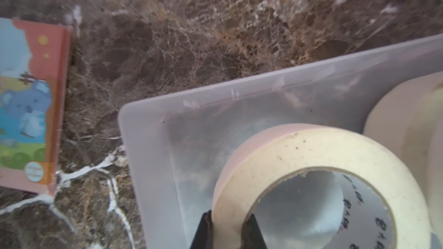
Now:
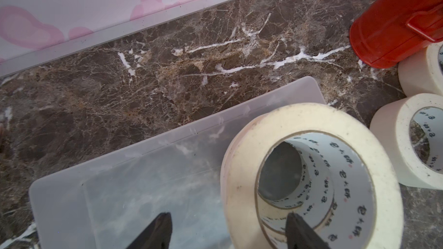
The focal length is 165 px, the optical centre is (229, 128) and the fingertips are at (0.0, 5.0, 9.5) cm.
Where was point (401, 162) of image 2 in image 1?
out of view
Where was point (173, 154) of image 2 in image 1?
[279, 104]
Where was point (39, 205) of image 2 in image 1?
[129, 135]
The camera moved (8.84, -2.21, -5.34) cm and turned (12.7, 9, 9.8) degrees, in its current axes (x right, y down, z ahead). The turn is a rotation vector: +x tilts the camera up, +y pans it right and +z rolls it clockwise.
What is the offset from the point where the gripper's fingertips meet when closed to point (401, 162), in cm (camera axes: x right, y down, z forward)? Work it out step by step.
In image 1: out of view, so can't triangulate
Depth by eye ≈ 19.8 cm
Right of the camera ≈ 20.8 cm
Down from the camera ≈ 3.8 cm
Offset = (right, down, depth) - fingertips = (20.8, 3.8, 19.8) - (0.0, 5.0, 9.5) = (20.8, -1.2, 10.3) cm
If I closed now, would that point be between the fingertips? no
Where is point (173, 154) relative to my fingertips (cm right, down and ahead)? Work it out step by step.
In image 1: (279, 104)
Lens distortion: small
With the camera's turn undone = (279, 104) rotated by (-12.7, -9, -9.8) degrees = (250, 135)
Shift in x = 250 - 173 = 77 px
Pixels from centre = 250 - 229 = 21 px
Depth = (focal length * move right - pixels from centre * move ahead) / shift = (165 * 8.84 - 21 * (-5.34)) / 77 = (1458.6 - (-112.14)) / 77 = 1570.74 / 77 = 20.4 cm
Right of the camera ≈ -6.9 cm
Down from the camera ≈ 3.0 cm
Offset = (right, down, depth) - fingertips = (-6.9, 3.0, 20.4) - (0.0, 5.0, 9.5) = (-6.9, -2.0, 10.9) cm
If I closed now, would that point be between the fingertips? no
